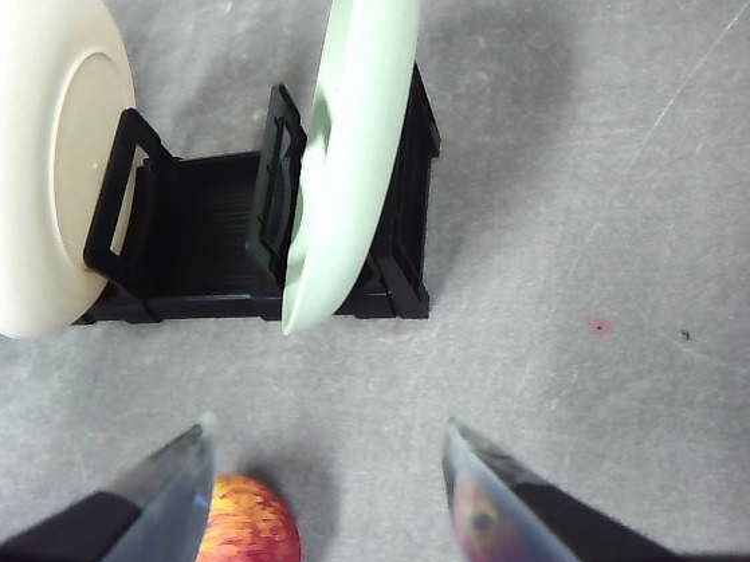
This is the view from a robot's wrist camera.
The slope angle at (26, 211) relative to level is 78°.
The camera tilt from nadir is 29°.
